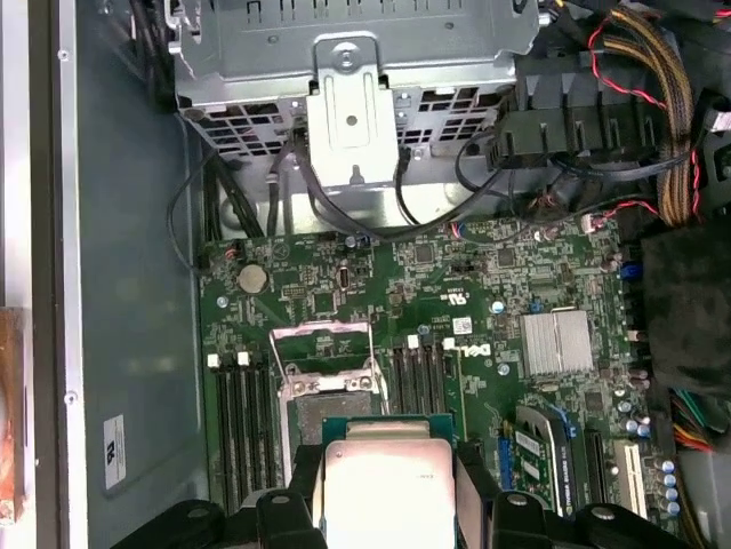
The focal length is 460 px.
After exchanging the two side halves of this picture, would the left half contain the finned silver heatsink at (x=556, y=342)?
A. yes
B. no
Answer: A
Would a small pan to the left move the finned silver heatsink closer to the edge of the picture?
A. no
B. yes
Answer: B
Sliding the motherboard at (x=493, y=331) straight sideways out of the frame, which way is the longer trip, right or left?
A. left
B. right
Answer: A
